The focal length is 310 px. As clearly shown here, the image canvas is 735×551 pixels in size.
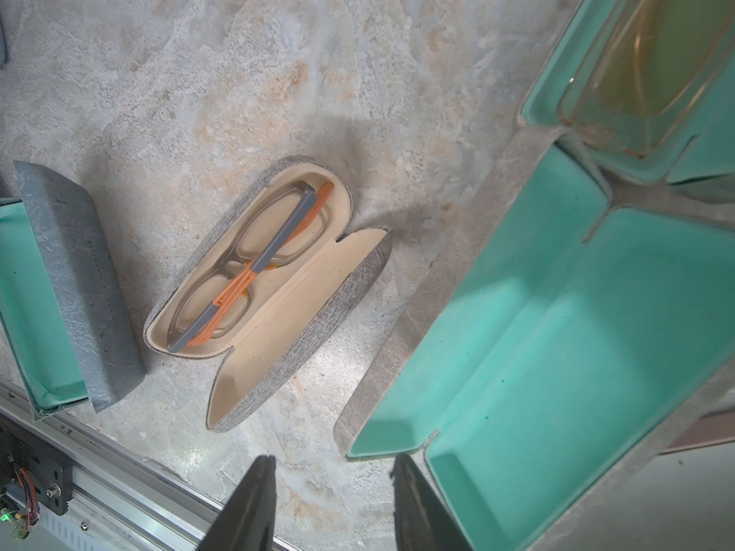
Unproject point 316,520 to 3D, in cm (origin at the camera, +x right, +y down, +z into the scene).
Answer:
(-4.2, 18.1, 23.6)

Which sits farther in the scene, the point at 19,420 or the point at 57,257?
the point at 19,420

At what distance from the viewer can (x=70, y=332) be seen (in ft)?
0.629

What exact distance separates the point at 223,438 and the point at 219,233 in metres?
0.181

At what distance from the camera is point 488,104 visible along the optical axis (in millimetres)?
172

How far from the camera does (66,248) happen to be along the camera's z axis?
0.192 meters

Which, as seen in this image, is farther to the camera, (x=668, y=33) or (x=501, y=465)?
(x=501, y=465)

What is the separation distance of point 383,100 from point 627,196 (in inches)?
5.15

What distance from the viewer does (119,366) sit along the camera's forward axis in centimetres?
21.5

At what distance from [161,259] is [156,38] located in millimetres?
154

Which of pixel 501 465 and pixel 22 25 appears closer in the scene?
pixel 501 465

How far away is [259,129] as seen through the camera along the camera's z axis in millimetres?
206

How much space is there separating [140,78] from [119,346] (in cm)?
19.6

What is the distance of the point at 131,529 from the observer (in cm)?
29.1

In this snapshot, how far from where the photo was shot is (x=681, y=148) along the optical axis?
14.3 cm

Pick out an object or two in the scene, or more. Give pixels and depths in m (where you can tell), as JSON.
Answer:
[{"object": "tan case", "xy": [309, 324]}, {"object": "teal case", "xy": [525, 334], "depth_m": 0.175}]

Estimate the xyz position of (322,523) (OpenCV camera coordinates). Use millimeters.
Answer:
(-37, 183, 235)

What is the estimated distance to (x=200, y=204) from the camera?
0.227 meters
